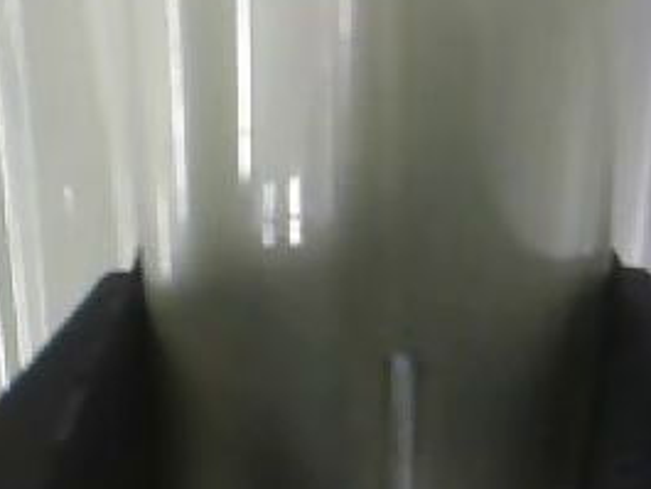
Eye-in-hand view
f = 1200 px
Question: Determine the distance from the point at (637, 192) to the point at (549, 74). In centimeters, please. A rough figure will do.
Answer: 9 centimeters

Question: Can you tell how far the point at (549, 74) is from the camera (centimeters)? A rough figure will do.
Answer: 9 centimeters

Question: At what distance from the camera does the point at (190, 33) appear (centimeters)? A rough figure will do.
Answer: 9 centimeters

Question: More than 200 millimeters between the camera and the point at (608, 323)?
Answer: nope

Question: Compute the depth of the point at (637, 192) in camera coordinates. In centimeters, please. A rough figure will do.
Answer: 18 centimeters

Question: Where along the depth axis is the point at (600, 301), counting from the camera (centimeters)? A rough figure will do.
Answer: 11 centimeters

